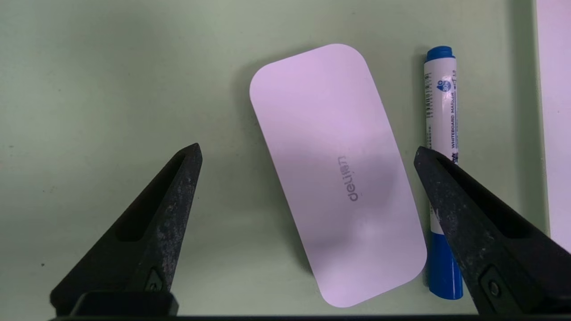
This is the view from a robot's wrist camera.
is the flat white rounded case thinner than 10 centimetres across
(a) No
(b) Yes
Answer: (b) Yes
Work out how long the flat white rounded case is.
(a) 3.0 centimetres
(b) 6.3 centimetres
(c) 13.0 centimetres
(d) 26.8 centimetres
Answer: (c) 13.0 centimetres
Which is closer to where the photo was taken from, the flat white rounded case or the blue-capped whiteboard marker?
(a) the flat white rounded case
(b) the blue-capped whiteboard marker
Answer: (a) the flat white rounded case
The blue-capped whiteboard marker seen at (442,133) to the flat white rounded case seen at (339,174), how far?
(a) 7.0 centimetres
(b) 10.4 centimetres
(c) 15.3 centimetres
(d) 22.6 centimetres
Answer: (a) 7.0 centimetres
